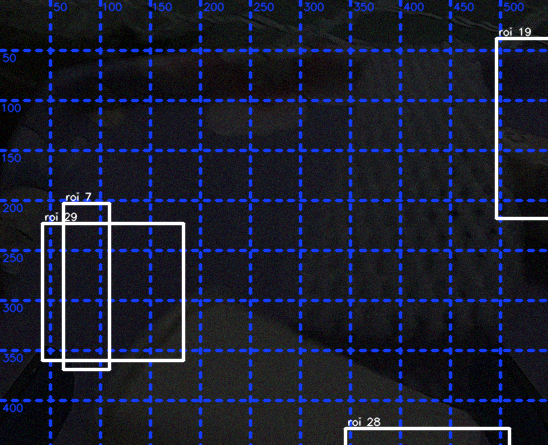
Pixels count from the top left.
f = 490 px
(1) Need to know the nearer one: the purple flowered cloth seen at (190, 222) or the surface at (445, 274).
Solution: surface at (445, 274)
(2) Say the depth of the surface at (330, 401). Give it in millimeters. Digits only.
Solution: 106
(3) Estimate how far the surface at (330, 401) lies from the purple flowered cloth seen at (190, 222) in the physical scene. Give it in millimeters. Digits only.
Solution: 148
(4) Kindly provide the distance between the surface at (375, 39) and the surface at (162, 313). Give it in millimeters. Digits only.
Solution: 798
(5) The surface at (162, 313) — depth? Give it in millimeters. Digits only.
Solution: 195
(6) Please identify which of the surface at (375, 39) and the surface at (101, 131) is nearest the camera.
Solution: surface at (101, 131)
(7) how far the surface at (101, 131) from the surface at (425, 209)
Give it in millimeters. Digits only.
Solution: 223
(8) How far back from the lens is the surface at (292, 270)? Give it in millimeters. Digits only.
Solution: 209
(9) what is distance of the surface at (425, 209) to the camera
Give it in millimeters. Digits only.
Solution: 176
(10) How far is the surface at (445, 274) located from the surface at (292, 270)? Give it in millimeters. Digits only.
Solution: 70
